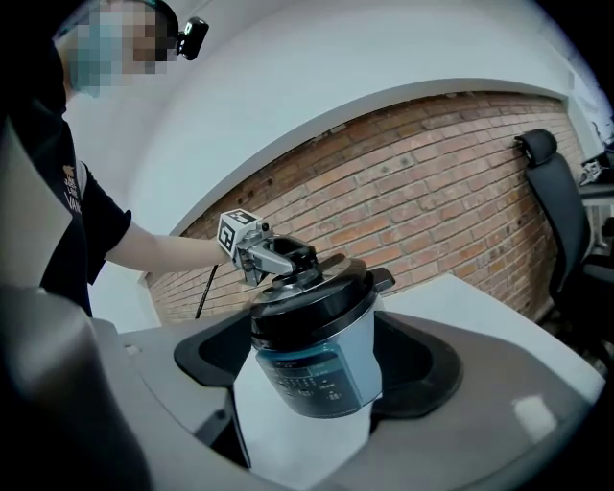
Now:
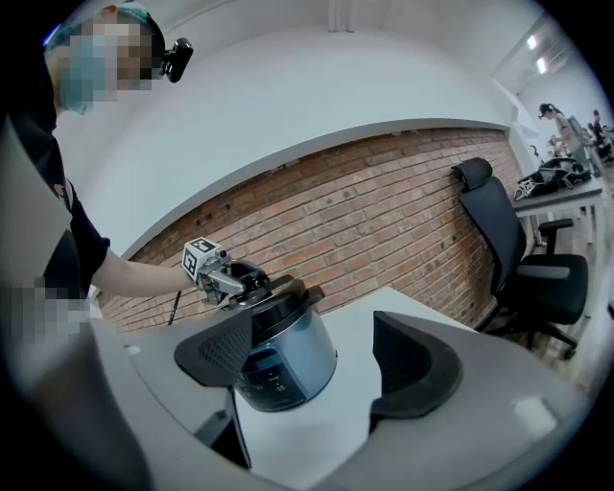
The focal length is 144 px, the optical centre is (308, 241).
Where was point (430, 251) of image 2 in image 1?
[495, 235]
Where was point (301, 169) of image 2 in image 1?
[349, 134]
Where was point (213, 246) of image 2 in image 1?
[254, 219]
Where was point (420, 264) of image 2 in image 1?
[485, 249]
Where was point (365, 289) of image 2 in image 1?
[423, 274]
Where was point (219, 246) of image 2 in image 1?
[260, 219]
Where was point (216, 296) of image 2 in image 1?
[255, 276]
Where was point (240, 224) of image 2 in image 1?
[283, 200]
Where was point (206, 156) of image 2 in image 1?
[242, 130]
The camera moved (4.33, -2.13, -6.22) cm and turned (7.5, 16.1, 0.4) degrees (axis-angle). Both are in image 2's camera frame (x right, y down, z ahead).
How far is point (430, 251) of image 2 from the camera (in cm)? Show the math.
Same point in image 1: (495, 235)
Lens distortion: too large to triangulate
Depth by eye ≈ 59.4 cm
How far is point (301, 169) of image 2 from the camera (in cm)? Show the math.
Same point in image 1: (349, 134)
Lens distortion: too large to triangulate
Depth by eye ≈ 63.0 cm
